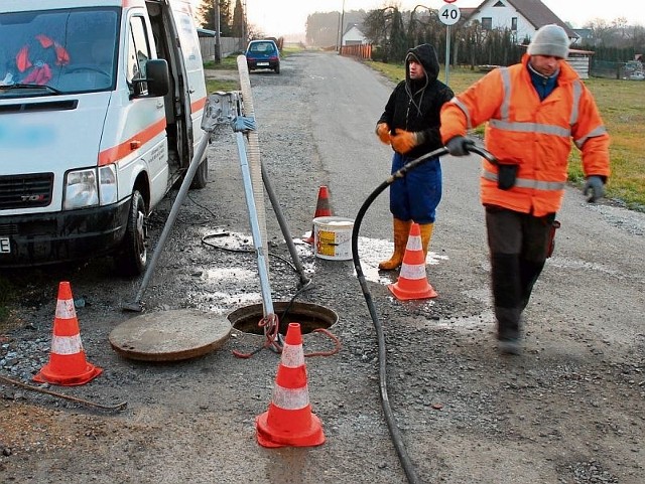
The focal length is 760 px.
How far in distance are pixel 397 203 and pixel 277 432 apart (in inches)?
126

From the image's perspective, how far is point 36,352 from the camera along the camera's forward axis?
4.94 m

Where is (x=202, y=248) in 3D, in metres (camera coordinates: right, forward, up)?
(-1.19, 7.51, -0.06)

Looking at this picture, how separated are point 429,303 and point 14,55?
396 cm

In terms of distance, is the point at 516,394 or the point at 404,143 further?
the point at 404,143

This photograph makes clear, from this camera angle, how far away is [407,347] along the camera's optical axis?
5.14 meters

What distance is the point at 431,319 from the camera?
18.7ft

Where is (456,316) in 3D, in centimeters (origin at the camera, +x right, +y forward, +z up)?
(101, 577, -57)

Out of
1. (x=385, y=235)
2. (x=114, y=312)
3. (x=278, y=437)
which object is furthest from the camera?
(x=385, y=235)

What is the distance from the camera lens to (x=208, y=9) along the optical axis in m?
61.2

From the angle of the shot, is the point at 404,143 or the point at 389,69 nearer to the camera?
the point at 404,143

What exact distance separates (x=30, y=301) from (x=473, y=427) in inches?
142

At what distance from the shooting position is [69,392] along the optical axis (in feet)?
14.3

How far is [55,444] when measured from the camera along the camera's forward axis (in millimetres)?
3758

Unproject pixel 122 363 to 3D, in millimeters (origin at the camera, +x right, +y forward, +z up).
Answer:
(-1261, 4785, -769)

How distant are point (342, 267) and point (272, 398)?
3.16 metres

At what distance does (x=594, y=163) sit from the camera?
187 inches

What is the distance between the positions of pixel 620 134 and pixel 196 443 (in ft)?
56.9

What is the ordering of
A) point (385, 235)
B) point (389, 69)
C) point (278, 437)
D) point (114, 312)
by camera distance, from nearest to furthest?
point (278, 437) < point (114, 312) < point (385, 235) < point (389, 69)

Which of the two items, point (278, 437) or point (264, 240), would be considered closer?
point (278, 437)

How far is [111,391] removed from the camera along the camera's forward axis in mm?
4383

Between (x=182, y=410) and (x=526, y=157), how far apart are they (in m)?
2.56

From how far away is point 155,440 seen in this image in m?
3.82
